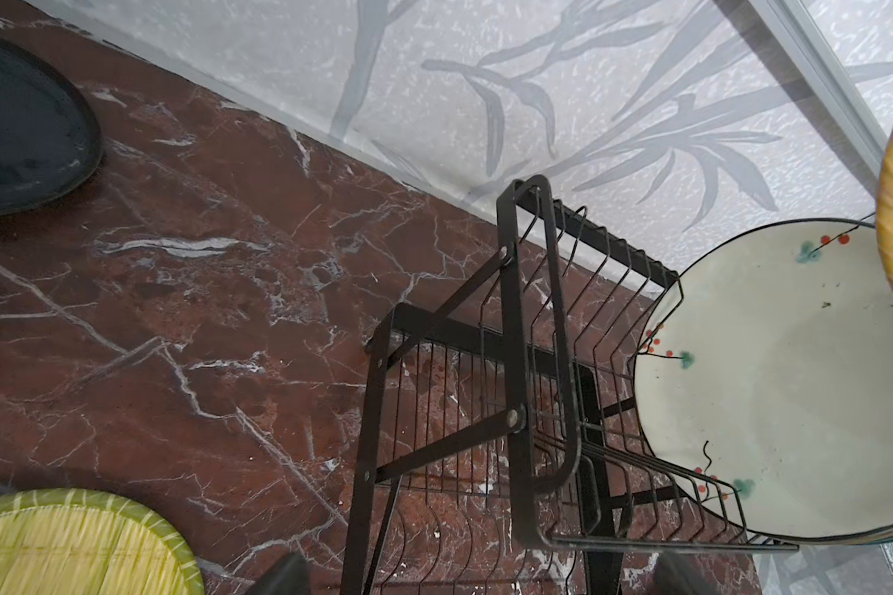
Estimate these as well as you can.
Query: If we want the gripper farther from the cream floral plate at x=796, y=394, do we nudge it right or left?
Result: left
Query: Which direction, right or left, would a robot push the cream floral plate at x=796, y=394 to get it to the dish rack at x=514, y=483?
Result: left
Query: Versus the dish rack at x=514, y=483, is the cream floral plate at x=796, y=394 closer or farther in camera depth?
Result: farther
